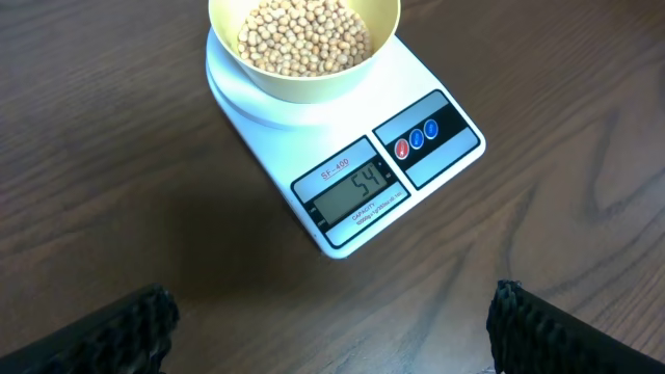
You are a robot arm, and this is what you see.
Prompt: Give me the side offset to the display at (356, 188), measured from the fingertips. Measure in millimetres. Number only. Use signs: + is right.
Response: +16

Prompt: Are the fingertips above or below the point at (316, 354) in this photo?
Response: above

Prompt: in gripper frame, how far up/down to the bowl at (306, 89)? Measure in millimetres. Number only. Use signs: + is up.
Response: +34

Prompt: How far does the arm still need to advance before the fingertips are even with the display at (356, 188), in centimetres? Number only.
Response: 14.2

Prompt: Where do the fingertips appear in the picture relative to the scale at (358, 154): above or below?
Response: below

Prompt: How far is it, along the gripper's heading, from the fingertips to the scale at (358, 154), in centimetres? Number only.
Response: 15.9

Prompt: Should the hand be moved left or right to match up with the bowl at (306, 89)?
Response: left

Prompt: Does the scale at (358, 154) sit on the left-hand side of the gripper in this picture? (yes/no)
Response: no

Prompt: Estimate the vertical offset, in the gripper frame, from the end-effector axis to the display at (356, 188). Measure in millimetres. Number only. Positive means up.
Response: -33

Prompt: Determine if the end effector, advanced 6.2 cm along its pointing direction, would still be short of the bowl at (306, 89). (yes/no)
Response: yes

